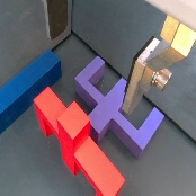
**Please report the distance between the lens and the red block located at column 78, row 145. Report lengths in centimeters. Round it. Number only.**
23

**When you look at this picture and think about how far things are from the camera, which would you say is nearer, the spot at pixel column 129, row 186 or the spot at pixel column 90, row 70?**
spot at pixel column 129, row 186

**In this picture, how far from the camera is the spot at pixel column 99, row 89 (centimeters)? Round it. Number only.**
37

